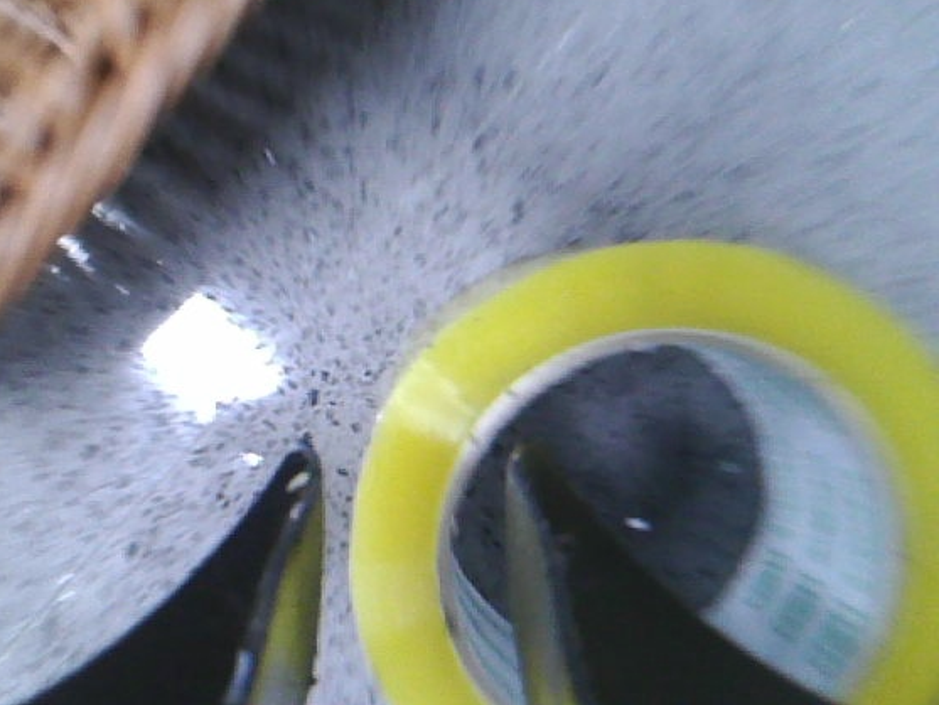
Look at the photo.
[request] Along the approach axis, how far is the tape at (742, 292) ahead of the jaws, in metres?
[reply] 0.026 m
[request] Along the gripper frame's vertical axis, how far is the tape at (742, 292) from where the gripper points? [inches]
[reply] up 0.9 in
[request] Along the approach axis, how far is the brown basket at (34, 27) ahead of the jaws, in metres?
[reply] 0.083 m
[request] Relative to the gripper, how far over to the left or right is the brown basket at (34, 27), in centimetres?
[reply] left 7.6 cm
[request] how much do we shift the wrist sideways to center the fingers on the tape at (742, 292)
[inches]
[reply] right 2.1 in
